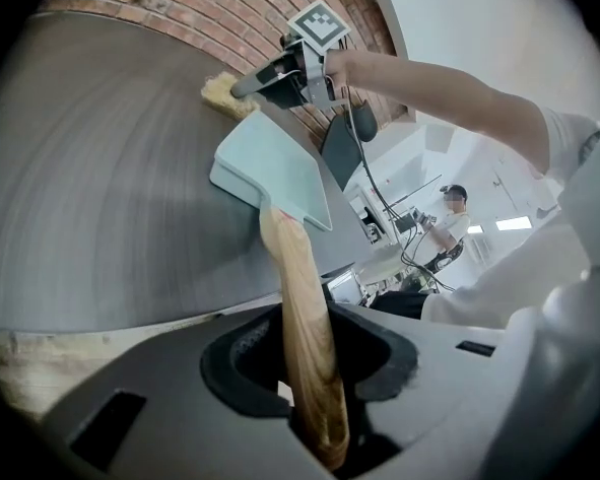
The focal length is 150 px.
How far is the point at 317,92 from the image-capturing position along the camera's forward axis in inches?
7.02

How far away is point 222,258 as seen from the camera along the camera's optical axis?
0.110 metres

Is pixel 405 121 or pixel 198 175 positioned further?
pixel 405 121

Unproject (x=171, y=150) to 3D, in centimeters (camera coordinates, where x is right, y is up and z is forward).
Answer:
(-12.2, 8.2, 10.5)

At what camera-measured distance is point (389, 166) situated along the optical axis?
113.0 cm

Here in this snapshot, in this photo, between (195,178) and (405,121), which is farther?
(405,121)

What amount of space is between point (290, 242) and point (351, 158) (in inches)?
41.34

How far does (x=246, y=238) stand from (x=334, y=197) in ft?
1.210

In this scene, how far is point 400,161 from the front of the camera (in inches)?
43.44

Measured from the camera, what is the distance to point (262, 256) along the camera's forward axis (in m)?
0.141

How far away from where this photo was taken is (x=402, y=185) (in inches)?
59.65

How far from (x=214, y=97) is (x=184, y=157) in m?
0.148

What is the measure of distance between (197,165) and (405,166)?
1658mm

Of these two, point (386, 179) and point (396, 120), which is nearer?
point (396, 120)

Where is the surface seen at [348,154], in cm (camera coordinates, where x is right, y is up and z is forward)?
(31.5, 54.8, 87.6)

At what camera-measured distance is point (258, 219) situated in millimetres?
159

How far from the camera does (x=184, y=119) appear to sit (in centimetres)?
12.8

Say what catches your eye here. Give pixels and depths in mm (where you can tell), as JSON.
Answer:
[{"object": "wooden handle", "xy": [300, 307], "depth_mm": 83}, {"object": "sponge", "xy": [220, 90]}, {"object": "pan", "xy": [271, 165]}]
